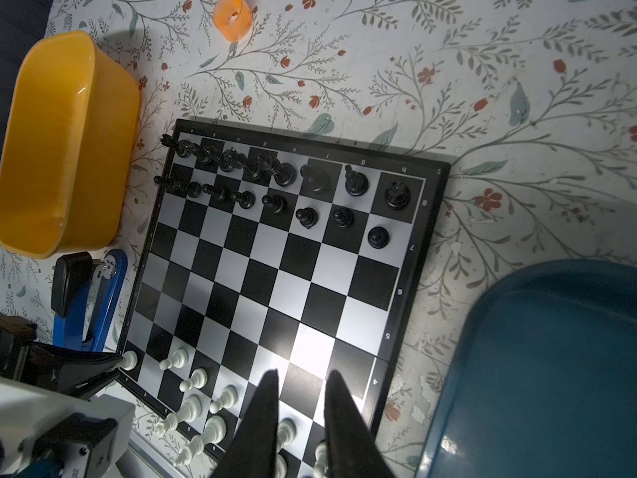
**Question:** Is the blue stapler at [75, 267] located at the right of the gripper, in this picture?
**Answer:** no

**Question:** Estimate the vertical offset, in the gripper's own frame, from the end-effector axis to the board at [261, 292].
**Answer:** down by 2.5 in

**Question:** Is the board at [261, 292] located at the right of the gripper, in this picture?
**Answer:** no

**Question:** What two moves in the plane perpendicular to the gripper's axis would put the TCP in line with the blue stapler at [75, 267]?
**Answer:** left by 9.5 in, down by 2.9 in

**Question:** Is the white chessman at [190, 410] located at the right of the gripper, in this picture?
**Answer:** no

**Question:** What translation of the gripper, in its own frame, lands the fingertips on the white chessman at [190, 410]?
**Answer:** left by 4.0 in, down by 6.2 in, forward by 3.5 in

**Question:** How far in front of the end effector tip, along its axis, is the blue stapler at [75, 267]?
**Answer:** roughly 7.2 in

